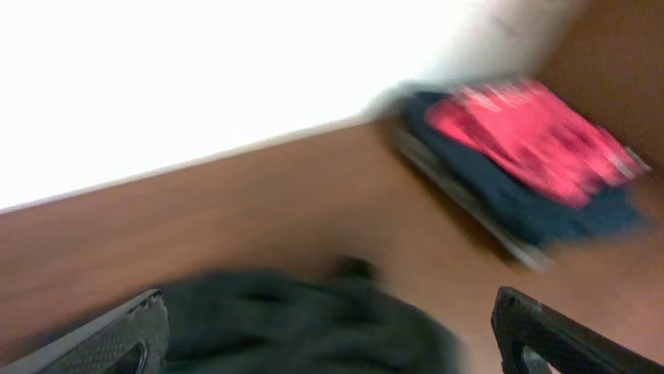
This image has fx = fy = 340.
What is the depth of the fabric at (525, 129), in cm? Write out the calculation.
Real size ≈ 26.7 cm
Endpoints: (461, 90), (617, 185)
Apparent size = √((617 - 461)² + (185 - 90)²) = 183 px
Depth = focal length · real size / apparent size = 340 · 26.7 / 183 = 49.6 cm
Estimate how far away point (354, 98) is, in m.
0.533
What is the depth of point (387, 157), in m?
0.521
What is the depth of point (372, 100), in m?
0.563
